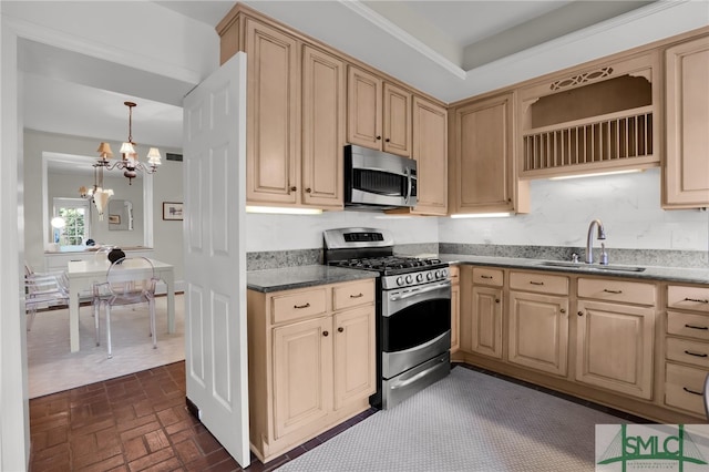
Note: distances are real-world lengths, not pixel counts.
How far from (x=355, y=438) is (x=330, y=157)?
1775 mm

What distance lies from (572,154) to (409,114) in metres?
1.41

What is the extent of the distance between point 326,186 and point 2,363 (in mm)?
1815

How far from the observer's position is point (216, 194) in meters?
1.90

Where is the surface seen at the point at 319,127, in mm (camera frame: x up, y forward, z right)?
(734, 2375, -237)

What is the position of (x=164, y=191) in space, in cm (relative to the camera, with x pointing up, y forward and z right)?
(84, 658, -358)

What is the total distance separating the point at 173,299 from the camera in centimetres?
412

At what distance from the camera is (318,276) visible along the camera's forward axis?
2.14 meters

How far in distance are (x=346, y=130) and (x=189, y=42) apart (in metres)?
1.10

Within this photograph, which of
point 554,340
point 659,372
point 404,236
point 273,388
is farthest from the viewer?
point 404,236

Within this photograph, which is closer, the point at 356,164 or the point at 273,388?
the point at 273,388

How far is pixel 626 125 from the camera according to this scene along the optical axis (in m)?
2.55

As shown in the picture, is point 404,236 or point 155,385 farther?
point 404,236

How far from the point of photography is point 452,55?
2.94 metres

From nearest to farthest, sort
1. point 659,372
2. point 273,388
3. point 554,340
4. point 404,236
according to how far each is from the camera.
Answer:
1. point 273,388
2. point 659,372
3. point 554,340
4. point 404,236

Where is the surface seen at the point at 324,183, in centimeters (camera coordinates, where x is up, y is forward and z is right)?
(36, 240, -21)

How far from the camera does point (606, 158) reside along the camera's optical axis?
2.74 meters

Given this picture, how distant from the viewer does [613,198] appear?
2.79 m

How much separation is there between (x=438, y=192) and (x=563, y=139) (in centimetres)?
111

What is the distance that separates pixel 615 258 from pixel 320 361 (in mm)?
2445

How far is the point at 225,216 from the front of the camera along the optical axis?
181 cm

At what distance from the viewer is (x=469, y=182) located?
11.1 ft

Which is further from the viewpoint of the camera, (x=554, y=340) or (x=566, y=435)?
(x=554, y=340)
